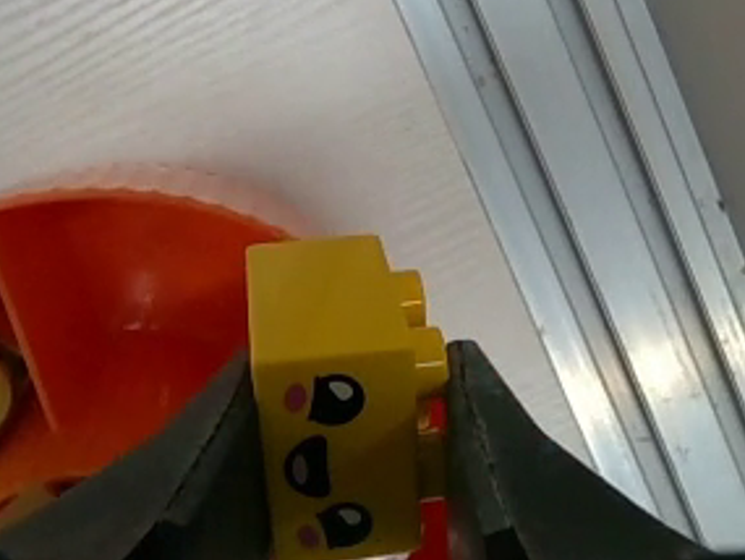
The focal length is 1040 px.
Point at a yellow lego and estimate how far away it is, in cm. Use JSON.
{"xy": [346, 354], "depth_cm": 12.5}
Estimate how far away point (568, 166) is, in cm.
31.6
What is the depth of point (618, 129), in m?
0.319
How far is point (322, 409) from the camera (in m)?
0.126
